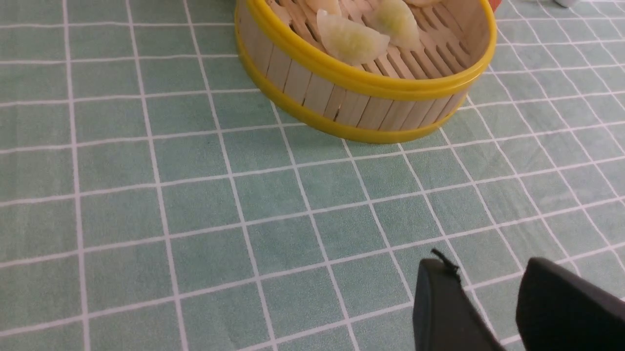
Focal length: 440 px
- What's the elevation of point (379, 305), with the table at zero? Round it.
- 0 centimeters.
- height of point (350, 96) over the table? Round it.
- 5 centimeters.
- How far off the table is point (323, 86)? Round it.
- 4 centimeters.
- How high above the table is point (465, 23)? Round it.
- 5 centimeters.
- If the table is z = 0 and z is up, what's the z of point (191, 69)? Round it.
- 0 centimeters.
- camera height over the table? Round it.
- 26 centimeters.
